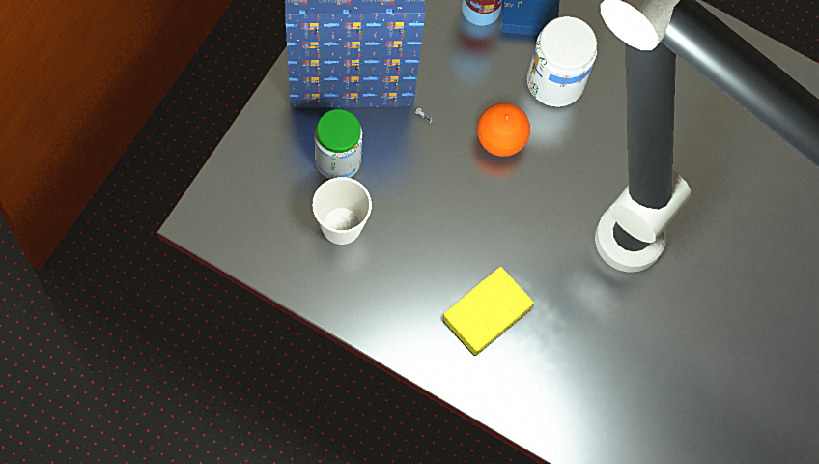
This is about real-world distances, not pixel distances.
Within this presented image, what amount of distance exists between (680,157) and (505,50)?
312 mm

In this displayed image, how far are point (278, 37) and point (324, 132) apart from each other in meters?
1.035

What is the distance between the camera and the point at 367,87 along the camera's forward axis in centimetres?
227.9

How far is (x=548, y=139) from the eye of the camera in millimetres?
2344

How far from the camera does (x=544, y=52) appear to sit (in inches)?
88.16

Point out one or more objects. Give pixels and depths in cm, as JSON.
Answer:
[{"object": "cup", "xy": [342, 209], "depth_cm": 228.7}, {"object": "box", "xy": [353, 52], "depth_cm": 216.7}]

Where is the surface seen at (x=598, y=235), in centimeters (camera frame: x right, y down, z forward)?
(27.5, 0.5, 226.5)

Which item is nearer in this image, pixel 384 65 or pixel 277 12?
pixel 384 65

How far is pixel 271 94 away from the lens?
92.38 inches

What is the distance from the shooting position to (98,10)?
2.597 m

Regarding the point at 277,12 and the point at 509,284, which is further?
the point at 277,12

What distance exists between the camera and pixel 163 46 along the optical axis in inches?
117.31

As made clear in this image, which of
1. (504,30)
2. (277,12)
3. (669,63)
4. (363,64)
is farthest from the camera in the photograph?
(277,12)

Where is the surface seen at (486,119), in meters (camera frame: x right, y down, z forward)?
(0.113, -0.165, 2.282)

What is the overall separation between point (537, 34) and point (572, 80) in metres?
0.155

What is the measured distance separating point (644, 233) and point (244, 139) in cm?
61.5

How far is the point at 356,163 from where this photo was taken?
227.3 cm

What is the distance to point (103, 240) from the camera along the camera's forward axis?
3029 mm
